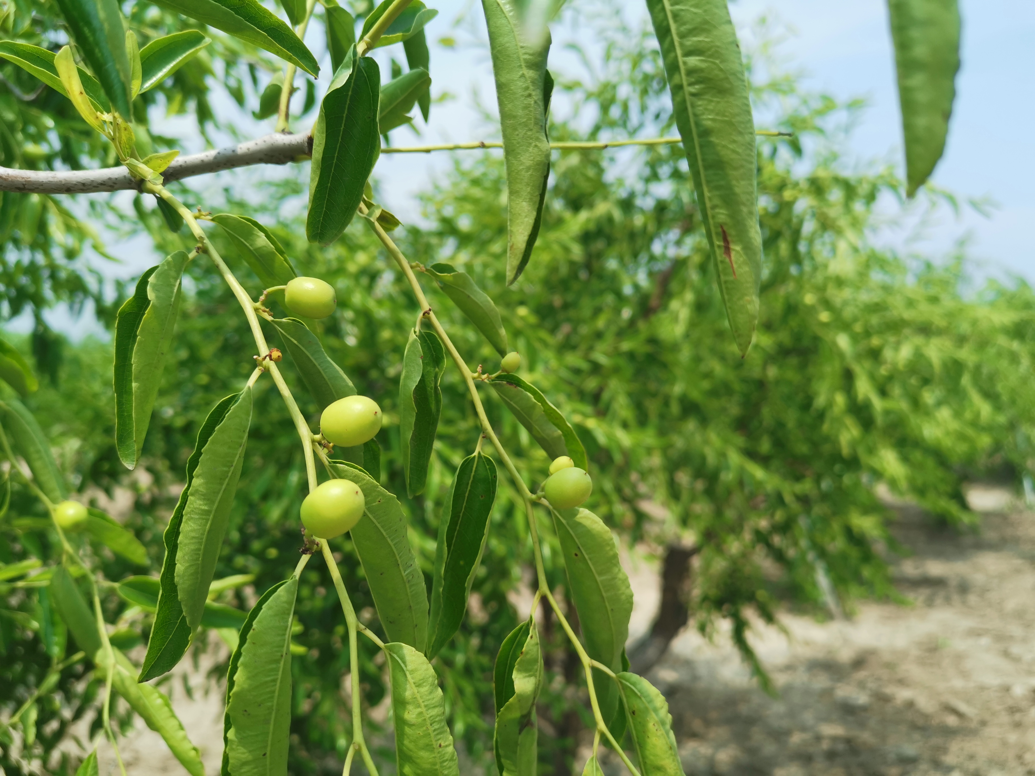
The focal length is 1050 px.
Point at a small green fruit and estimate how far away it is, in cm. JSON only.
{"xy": [332, 508], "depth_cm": 21.6}
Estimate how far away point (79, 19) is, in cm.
20.3
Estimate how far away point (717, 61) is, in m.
0.177
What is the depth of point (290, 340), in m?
0.266
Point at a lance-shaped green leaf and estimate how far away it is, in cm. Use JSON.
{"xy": [170, 597], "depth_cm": 23.0}
